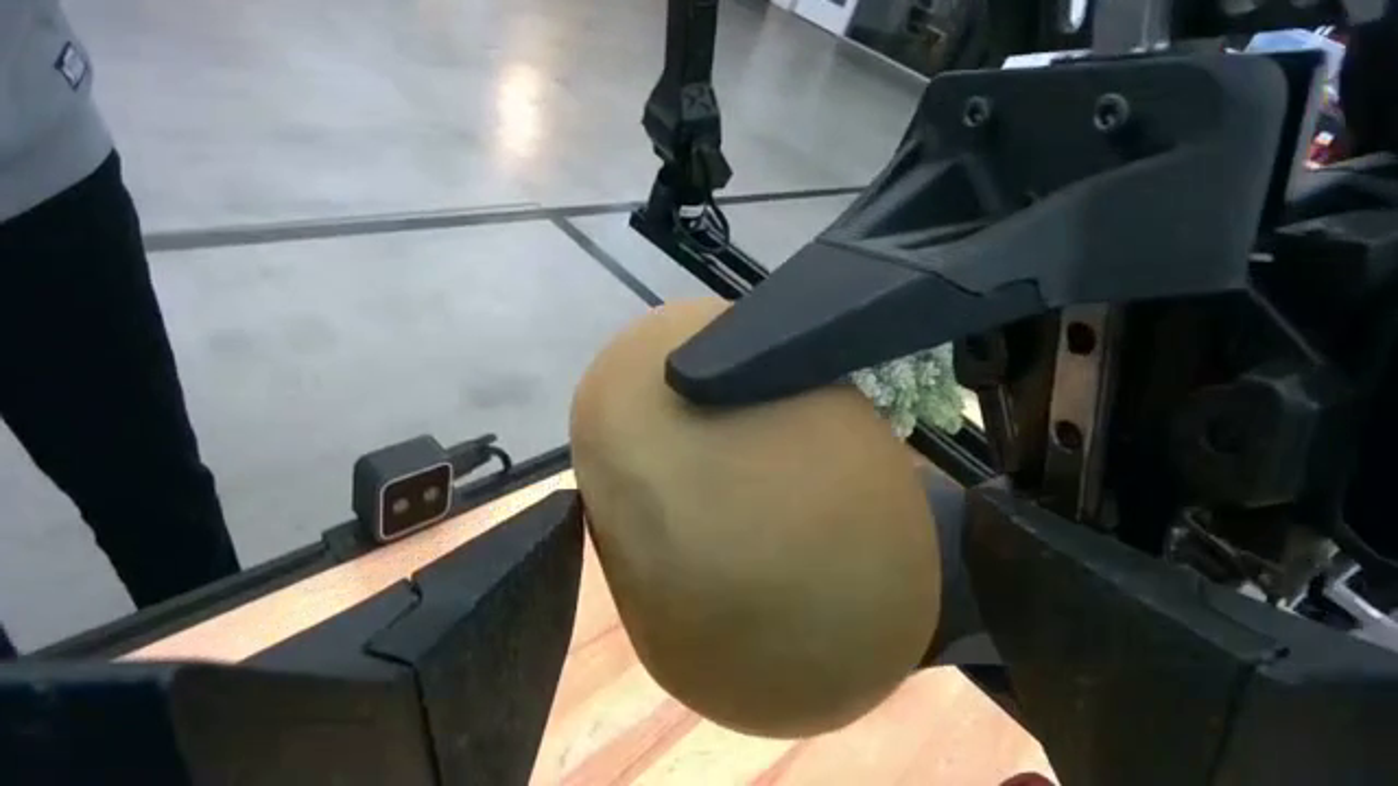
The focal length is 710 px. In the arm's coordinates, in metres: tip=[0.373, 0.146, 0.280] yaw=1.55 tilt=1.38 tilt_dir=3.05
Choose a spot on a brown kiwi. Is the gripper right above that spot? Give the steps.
Brown kiwi: pixel (754, 525)
Where the gripper would land: (769, 515)
Gap right in the image ≈ -0.008 m
Gap up in the image ≈ -0.015 m
Image right, in the arm's axes = (cos(yaw), sin(yaw)) = (cos(1.55), sin(1.55)) = (0.021, 1.000)
Image up, in the arm's axes = (-sin(yaw), cos(yaw)) = (-1.000, 0.021)
Move = gap right · image right + gap up · image up = -0.008 · (0.021, 1.000) + (-0.015) · (-1.000, 0.021) = (0.015, -0.008) m
Target = tip + move = (0.373, 0.146) + (0.015, -0.008) = (0.388, 0.138) m
Length of the move = √(0.015² + (-0.008)²) = 0.017 m
Lined up (within 0.02 m)? 0.017 < 0.02, so yes
